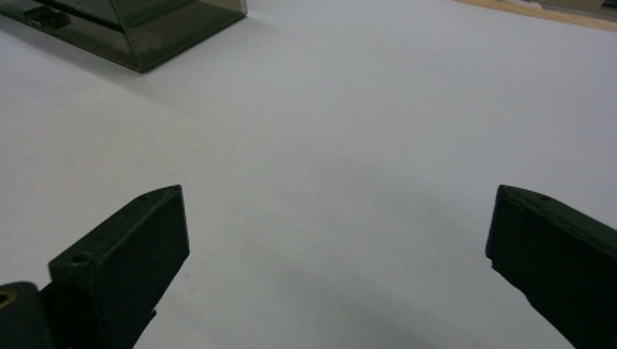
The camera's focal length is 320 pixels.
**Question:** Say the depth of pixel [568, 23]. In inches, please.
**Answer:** Close to 12.3 inches.

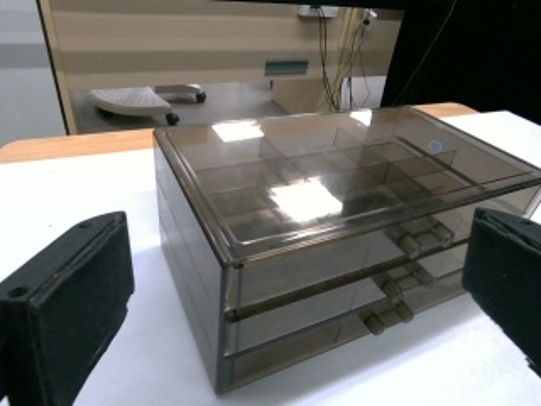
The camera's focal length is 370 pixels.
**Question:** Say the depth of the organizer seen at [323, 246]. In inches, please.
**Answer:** Close to 6.7 inches.

